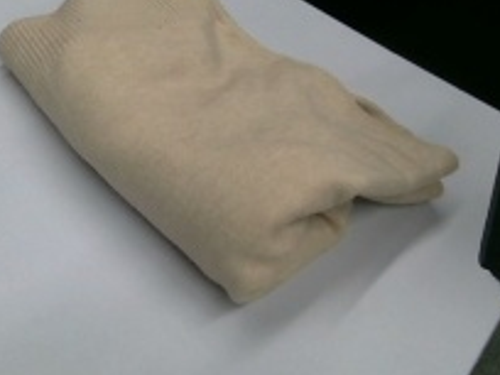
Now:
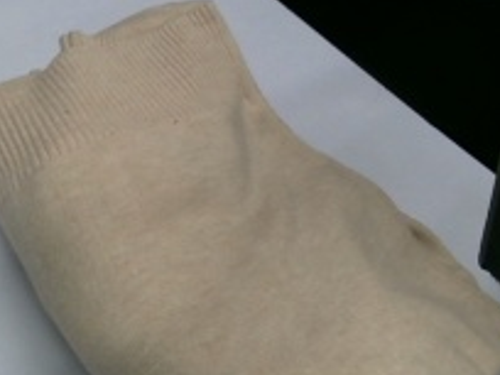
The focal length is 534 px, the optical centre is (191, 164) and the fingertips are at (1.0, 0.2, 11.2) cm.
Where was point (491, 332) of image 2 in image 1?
[417, 158]
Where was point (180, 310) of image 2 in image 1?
[164, 124]
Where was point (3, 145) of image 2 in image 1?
[35, 47]
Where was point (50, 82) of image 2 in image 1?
[67, 8]
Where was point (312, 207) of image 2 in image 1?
[269, 80]
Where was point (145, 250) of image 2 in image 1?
[139, 96]
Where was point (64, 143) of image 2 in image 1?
[78, 37]
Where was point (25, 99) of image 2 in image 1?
[50, 19]
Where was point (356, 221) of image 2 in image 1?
[306, 91]
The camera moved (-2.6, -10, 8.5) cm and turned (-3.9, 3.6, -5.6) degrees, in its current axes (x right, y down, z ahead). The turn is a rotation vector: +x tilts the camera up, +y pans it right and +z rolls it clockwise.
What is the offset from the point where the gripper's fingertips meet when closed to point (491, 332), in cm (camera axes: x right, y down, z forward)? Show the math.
In image 1: (417, 158)
Lens distortion: small
Without the rotation = (417, 158) rotated by (3.9, -3.6, 5.6) degrees = (380, 142)
Parallax in y = 142 - 332 = -190 px
Pixels from centre = 142 - 164 = -22 px
Depth = (focal length * move down - pixels from centre * move ahead) / parallax = (534 * (-10) - (-22) * 8.5) / (-190) = (-5340 - (-187)) / (-190) = -5153 / (-190) = 27.1 cm
Right of the camera: about 15.4 cm
Down from the camera: about 8.6 cm
From the fingertips = (right, down, depth) - fingertips = (15.4, 8.6, 27.1) - (1.0, 0.2, 11.2) = (14.4, 8.4, 15.9) cm
Would the fingertips close on that exact spot? no
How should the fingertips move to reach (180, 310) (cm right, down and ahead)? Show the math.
In image 1: (164, 124)
Lens distortion: small
Without the rotation = (164, 124) rotated by (3.9, -3.6, 5.6) degrees = (136, 83)
Parallax in y = 83 - 310 = -227 px
Pixels from centre = 83 - 164 = -81 px
Depth = (focal length * move down - pixels from centre * move ahead) / parallax = (534 * (-10) - (-81) * 8.5) / (-227) = (-5340 - (-688.5)) / (-227) = -4651.5 / (-227) = 20.5 cm
Right of the camera = (x - centre x) * depth / focal length = (180 - 191) * 20.5 / 534 = -0.4 cm
Down from the camera = (y - centre y) * depth / focal length = (310 - 164) * 20.5 / 534 = 5.6 cm
From the fingertips = (right, down, depth) - fingertips = (-0.4, 5.6, 20.5) - (1.0, 0.2, 11.2) = (-1.4, 5.4, 9.3) cm
Would the fingertips close on that exact spot? no
